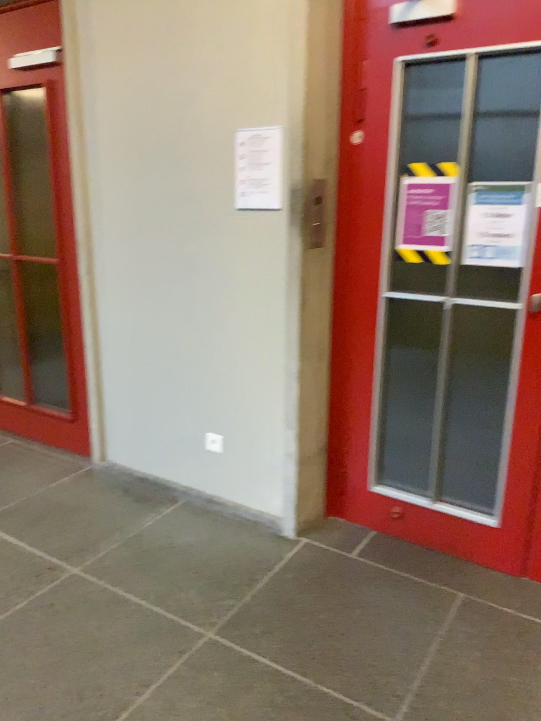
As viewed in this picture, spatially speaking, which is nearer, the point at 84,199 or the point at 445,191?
the point at 445,191

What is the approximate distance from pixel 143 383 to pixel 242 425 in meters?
0.60

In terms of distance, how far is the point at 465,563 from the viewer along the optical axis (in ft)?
8.09

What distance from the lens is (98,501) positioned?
2.93 metres

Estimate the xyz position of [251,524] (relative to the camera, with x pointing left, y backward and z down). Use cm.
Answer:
(8, -274, 78)

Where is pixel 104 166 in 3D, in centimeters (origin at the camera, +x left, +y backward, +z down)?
(78, -284, -88)

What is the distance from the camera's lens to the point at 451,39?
83.3 inches

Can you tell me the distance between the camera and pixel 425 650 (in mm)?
1980

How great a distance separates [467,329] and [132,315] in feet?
8.75

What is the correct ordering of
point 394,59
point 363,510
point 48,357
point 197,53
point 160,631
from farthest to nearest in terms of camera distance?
point 48,357
point 363,510
point 197,53
point 394,59
point 160,631

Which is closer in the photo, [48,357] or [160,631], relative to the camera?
[160,631]

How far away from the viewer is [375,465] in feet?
8.87

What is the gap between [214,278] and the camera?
2.62m

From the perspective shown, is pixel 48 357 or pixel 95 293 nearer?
pixel 95 293

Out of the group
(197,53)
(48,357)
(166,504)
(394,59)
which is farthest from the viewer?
(48,357)

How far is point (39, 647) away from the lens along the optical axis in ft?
6.49

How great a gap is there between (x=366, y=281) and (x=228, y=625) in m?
1.41

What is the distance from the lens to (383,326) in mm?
2521

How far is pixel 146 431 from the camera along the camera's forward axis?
3.05 m

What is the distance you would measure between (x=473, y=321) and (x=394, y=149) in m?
2.51

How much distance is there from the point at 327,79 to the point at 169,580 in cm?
200

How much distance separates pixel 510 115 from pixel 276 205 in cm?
271

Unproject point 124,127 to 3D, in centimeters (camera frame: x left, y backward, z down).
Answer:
(66, -272, -102)
